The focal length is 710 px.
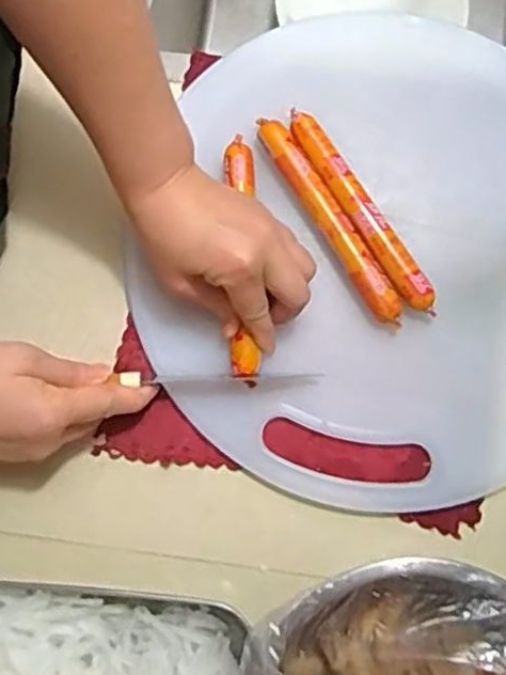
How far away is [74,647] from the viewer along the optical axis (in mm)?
438

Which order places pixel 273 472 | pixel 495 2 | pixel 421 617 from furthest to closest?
1. pixel 495 2
2. pixel 273 472
3. pixel 421 617

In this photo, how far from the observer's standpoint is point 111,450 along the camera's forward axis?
48.5cm

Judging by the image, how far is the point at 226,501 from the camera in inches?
19.45

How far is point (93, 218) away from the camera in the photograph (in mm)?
504

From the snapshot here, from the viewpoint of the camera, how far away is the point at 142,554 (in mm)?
477

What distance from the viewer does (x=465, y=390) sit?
48.4 centimetres

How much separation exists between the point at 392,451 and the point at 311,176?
0.191 metres

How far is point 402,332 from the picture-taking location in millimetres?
487

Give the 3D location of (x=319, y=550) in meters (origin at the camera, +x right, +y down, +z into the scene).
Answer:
(0.043, 0.134, 0.477)

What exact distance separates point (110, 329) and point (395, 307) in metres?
0.193

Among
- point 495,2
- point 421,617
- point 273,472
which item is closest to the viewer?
point 421,617

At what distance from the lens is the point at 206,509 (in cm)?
49.3

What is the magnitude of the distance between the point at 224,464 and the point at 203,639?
0.102m

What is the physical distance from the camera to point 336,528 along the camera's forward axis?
0.480 meters

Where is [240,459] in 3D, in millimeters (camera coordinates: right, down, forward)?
(-8, 77, 477)

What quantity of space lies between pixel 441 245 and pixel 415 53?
0.146 m

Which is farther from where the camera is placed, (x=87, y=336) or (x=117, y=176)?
(x=87, y=336)

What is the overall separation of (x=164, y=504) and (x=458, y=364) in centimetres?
21.8

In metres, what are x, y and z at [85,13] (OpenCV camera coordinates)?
(-0.080, -0.154, 0.324)

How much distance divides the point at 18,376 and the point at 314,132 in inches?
9.91

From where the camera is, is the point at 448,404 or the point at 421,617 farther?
the point at 448,404
